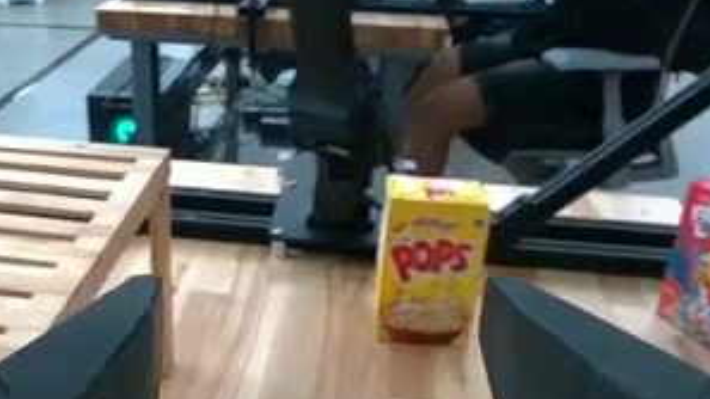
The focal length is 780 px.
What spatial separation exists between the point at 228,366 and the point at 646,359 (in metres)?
0.503

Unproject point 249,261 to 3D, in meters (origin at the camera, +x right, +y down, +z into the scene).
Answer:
(-0.097, 0.056, 0.700)

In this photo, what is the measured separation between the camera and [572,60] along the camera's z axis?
1.762m

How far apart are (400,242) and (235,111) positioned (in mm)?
1902

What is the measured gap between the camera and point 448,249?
0.574m

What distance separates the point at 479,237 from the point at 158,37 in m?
1.264

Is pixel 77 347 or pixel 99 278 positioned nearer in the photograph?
pixel 77 347

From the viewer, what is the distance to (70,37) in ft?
13.911

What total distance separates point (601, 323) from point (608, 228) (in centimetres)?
71.6

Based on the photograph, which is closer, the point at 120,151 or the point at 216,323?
the point at 120,151

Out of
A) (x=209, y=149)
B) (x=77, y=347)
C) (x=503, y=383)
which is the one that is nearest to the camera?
(x=77, y=347)

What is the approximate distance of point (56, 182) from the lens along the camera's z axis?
1.414ft

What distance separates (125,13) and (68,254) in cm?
139.6

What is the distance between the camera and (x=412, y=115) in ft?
6.383

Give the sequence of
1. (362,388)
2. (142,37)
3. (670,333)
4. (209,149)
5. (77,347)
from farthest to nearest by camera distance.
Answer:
(209,149) → (142,37) → (670,333) → (362,388) → (77,347)

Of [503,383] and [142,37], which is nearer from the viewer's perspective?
[503,383]

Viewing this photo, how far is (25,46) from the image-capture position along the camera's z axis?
13.272 feet

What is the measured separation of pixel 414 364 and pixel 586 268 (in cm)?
23.0

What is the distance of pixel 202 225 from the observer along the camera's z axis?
0.728m

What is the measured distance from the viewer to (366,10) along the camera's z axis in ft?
5.772

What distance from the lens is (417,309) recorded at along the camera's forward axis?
592mm

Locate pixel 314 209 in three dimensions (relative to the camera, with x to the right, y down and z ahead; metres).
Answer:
(-0.041, 0.009, 0.733)

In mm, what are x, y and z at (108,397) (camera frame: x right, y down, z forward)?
(-25, 20, 77)
